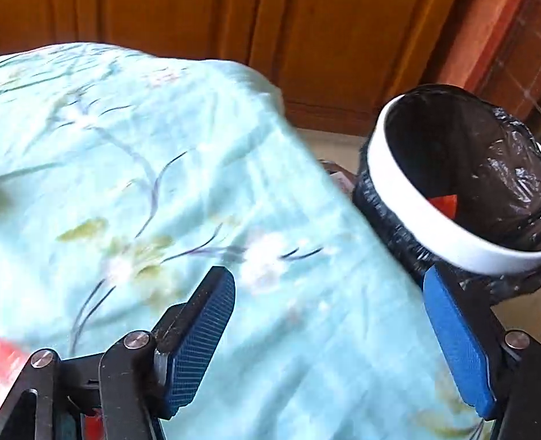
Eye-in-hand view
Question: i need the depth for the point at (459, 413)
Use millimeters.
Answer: 156 millimeters from the camera.

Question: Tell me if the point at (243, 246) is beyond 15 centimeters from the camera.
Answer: yep

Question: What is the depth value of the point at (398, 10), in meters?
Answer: Approximately 0.673 meters.

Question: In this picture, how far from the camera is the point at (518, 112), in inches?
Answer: 21.0 inches.

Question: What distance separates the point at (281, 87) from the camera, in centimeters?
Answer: Roughly 86.1 centimeters from the viewpoint.

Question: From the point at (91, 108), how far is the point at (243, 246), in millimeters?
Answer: Roughly 188 millimeters in a straight line.

